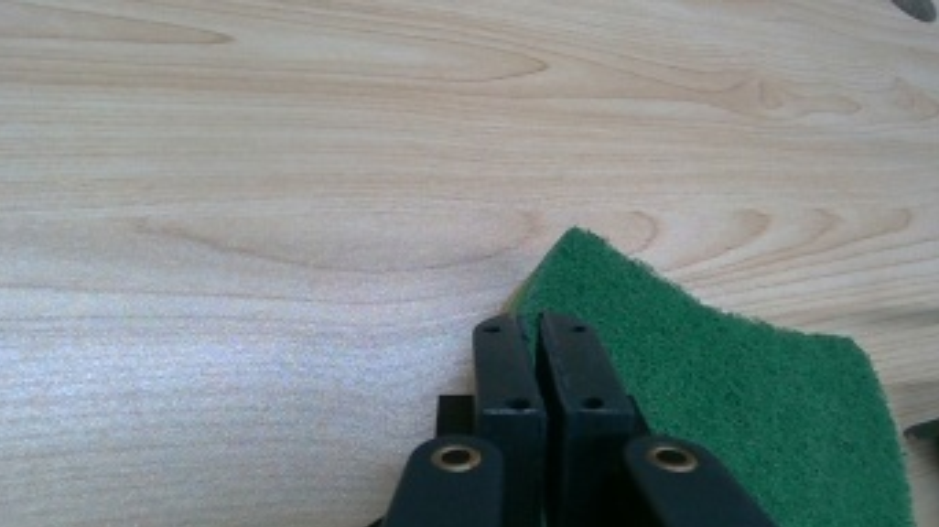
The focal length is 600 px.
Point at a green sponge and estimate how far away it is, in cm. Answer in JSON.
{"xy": [759, 391], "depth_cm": 11.6}
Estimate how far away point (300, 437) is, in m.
0.12
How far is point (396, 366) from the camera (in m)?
0.13
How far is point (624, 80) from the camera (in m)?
0.21
